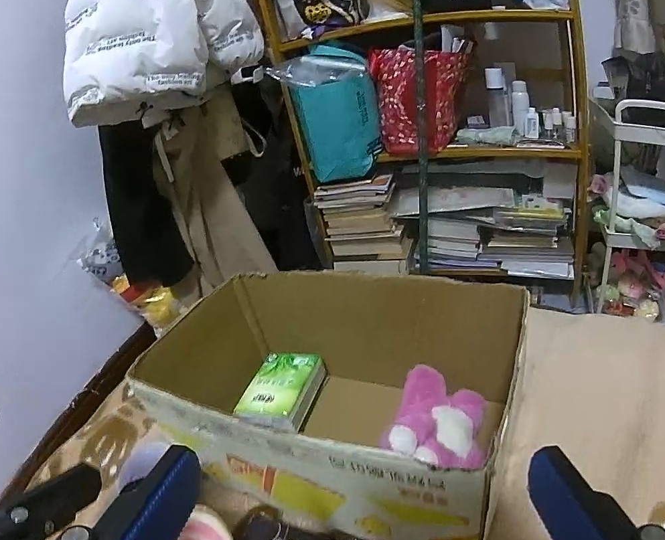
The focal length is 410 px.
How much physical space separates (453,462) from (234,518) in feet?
0.550

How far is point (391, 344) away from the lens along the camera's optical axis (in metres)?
0.316

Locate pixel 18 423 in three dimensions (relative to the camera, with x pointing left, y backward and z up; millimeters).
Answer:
(884, -839, -375)

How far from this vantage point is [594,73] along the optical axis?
0.851 meters

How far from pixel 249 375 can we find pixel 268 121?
91.8cm

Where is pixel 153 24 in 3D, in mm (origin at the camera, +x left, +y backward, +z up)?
(338, -623, 471)

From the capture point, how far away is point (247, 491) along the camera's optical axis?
0.265 metres

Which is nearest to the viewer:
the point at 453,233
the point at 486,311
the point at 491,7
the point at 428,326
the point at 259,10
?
the point at 486,311

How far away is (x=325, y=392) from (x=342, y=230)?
2.469ft

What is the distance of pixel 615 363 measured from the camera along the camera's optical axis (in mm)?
299

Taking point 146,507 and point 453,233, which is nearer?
point 146,507

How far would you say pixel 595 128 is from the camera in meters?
0.753

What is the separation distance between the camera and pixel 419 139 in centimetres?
89.5

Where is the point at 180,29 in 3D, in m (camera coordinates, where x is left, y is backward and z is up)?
(0.291, -0.651, 0.465)

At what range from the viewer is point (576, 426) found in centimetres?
25.7

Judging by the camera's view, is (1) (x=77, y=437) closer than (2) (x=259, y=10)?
Yes

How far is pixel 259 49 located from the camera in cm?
84.1

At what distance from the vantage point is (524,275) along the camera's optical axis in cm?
96.4

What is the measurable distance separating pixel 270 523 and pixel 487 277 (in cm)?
93.1

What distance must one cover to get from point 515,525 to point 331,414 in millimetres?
174

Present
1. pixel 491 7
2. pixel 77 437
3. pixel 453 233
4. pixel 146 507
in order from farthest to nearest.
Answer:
1. pixel 453 233
2. pixel 491 7
3. pixel 77 437
4. pixel 146 507

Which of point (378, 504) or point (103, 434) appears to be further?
point (103, 434)

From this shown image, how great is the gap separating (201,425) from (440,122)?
827mm
